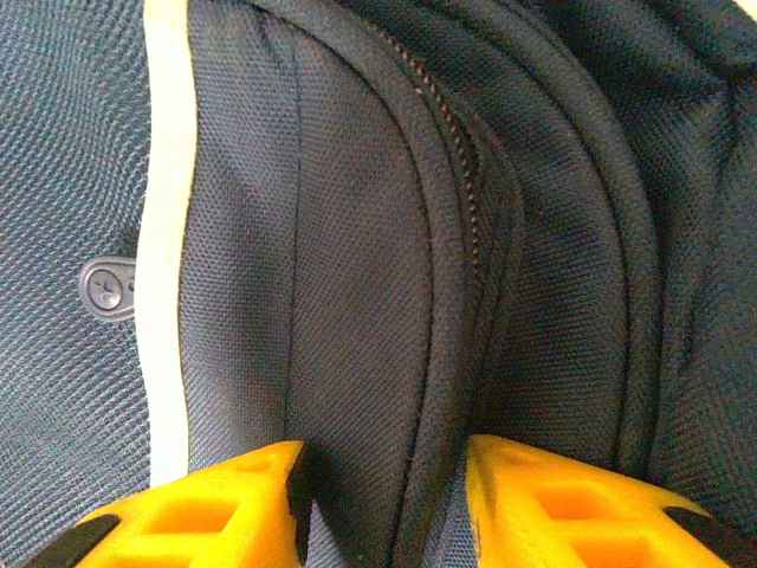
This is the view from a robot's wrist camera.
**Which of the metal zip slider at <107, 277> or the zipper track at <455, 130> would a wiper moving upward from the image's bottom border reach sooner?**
the metal zip slider

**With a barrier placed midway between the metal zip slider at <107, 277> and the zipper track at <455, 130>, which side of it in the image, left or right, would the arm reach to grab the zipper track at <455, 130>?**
right

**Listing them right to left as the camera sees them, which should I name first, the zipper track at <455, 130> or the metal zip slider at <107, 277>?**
the zipper track

